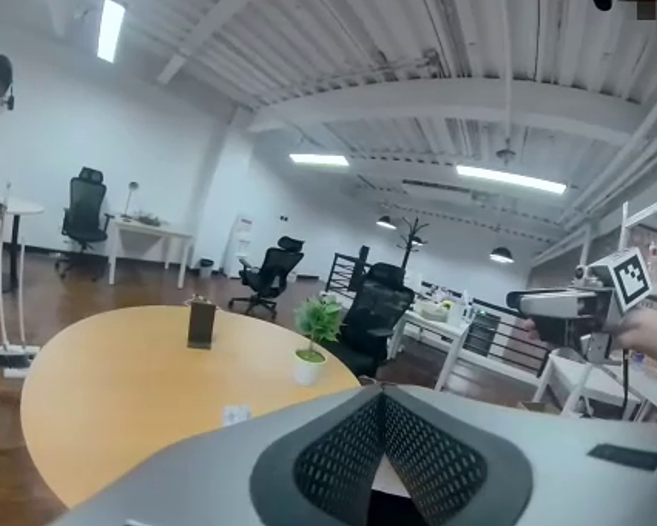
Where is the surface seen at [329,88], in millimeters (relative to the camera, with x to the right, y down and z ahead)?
(-82, -2195, 2578)

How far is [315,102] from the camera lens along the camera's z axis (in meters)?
2.752

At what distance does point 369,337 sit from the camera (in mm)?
1720

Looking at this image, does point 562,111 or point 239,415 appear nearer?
point 239,415

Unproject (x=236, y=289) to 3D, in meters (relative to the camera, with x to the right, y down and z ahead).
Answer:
(-1.517, 0.424, 3.842)

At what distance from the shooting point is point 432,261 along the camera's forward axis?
5073 mm

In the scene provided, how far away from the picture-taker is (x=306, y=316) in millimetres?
715

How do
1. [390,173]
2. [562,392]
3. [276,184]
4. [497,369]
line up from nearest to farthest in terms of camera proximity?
[562,392]
[497,369]
[390,173]
[276,184]

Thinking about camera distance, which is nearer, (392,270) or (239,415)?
(239,415)

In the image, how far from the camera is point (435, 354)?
10.596 feet

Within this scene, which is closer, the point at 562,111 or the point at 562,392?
the point at 562,111

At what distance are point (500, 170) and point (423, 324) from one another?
6.116 feet

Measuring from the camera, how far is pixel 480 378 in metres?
2.554

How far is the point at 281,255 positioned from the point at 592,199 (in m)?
4.048

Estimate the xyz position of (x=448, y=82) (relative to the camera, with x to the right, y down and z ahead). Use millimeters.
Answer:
(1028, -1726, 1660)

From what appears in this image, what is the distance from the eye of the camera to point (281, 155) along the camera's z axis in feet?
15.751

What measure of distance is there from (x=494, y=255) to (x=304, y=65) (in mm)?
4744

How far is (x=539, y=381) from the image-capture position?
241.8 cm

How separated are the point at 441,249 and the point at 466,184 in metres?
1.982

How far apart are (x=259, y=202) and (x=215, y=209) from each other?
42.13 inches

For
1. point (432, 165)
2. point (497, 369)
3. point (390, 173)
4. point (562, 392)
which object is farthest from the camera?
point (390, 173)

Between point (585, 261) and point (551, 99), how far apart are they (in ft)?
8.369

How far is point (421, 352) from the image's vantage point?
3.153m
